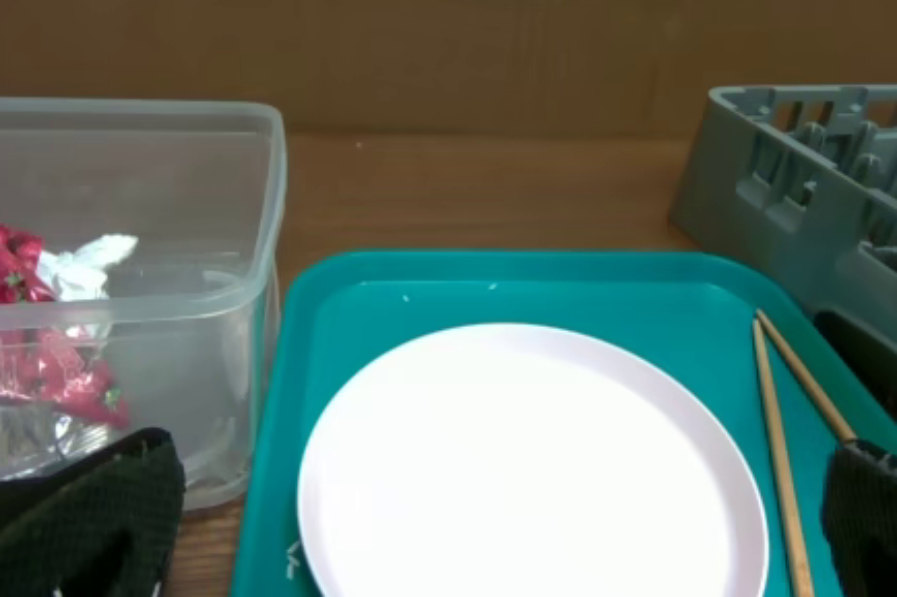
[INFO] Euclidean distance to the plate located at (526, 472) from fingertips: 21.0 centimeters
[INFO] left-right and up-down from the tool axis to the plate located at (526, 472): 0.9 centimeters to the right, 15.1 centimeters down
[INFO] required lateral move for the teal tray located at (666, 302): Right
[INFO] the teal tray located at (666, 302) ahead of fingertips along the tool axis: 28.9 centimeters
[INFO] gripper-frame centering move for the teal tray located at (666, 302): 10.0 centimeters to the right, 15.5 centimeters down
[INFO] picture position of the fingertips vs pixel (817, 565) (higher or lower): Higher
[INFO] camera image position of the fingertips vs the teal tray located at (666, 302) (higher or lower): Lower
